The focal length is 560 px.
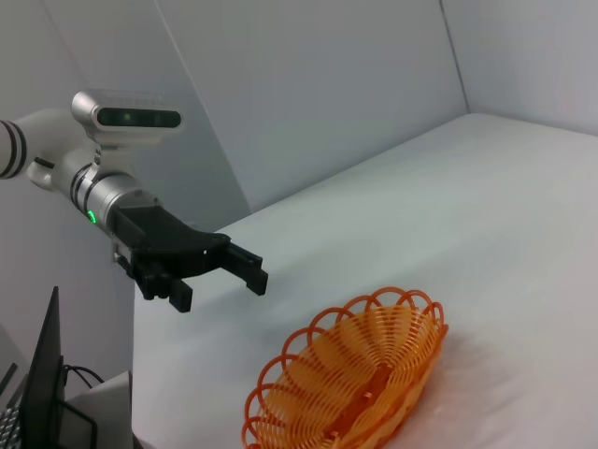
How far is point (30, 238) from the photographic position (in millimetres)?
1227

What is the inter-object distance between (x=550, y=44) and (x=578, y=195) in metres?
0.230

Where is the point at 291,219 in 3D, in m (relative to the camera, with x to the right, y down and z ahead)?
(-0.021, -0.010, 0.819)

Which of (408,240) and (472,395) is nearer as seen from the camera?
(472,395)

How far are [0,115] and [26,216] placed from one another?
0.213 meters

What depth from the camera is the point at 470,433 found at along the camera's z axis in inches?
14.37

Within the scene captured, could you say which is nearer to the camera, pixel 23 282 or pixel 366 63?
pixel 366 63

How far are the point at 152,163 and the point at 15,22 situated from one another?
1.196 feet

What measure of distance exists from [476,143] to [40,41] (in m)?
0.848

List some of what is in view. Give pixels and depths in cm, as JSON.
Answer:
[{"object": "laptop", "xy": [42, 375], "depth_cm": 76.9}]

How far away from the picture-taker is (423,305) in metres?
0.505

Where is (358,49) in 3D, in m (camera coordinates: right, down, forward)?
(0.081, -0.270, 0.869)

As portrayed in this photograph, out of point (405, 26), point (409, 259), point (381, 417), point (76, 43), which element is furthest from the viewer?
point (76, 43)

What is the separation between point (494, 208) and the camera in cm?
61.6

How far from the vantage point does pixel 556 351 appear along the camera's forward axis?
39.9cm

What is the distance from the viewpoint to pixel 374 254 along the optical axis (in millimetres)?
626

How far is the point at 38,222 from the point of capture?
1220 mm

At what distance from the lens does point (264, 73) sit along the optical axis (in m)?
0.847
